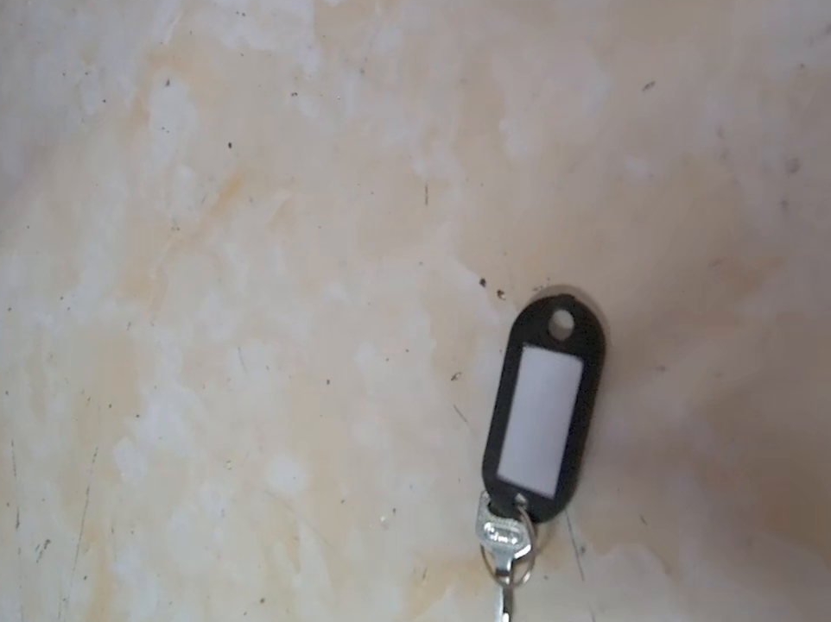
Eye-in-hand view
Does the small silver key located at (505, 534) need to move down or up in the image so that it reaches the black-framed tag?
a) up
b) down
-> a)
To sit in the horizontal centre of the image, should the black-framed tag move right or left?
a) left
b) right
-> a)
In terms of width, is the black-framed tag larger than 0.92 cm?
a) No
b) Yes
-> b)
